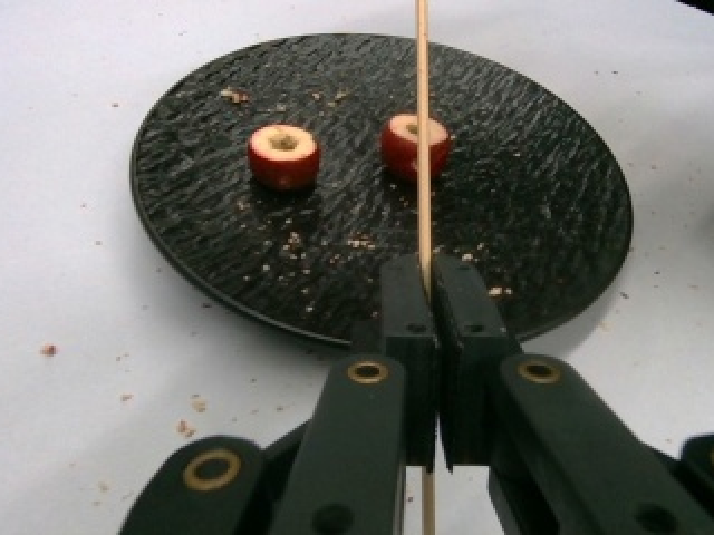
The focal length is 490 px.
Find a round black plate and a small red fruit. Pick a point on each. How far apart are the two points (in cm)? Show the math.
Round black plate: at (282, 253), depth: about 17.6 cm
Small red fruit: at (284, 150), depth: about 20.4 cm
Offset across the image: about 4.4 cm
Depth offset = 20.4 - 17.6 = 2.8 cm
Distance = sqrt(offset across the image^2 + depth offset^2) = sqrt(4.4^2 + 2.8^2) = 5.2 cm
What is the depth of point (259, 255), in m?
0.172
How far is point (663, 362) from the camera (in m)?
0.179
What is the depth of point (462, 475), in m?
0.138
